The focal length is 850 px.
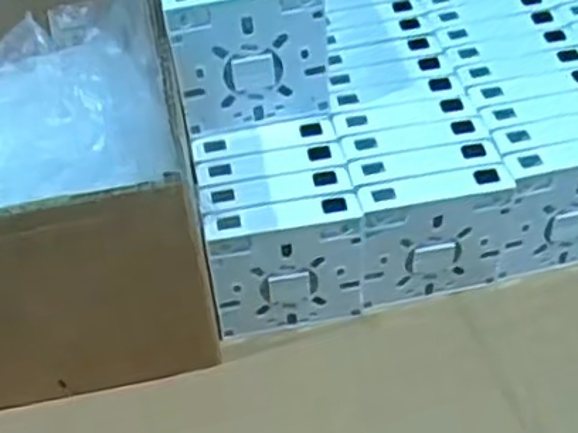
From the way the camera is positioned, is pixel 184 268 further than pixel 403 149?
No

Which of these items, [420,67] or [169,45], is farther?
[420,67]

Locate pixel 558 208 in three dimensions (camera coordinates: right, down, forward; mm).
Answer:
(157, -4, 497)

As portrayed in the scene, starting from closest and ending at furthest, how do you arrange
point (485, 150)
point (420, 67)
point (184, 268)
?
point (184, 268)
point (485, 150)
point (420, 67)

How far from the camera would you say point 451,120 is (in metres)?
0.507

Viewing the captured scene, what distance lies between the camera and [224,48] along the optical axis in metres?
0.471

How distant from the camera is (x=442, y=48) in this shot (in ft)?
1.834

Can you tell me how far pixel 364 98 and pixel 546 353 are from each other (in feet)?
0.611

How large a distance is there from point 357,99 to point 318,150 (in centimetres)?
5.2

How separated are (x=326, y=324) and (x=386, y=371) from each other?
47 millimetres

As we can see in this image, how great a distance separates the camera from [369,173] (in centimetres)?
48.4

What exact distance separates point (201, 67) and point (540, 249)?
0.760ft

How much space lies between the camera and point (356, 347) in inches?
19.50

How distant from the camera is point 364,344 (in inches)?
19.49

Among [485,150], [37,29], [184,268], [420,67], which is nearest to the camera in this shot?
[184,268]

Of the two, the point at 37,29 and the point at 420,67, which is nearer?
the point at 420,67

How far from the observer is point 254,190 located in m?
0.476

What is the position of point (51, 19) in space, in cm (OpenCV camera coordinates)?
(-18.1, -15.0, 65.1)

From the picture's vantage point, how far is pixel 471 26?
0.574 m

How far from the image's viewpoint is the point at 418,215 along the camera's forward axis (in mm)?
471

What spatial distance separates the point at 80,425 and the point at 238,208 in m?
0.147

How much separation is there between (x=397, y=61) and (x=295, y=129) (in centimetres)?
9.0

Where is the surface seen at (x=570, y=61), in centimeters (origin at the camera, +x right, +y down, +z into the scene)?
(17.6, -9.7, 54.0)
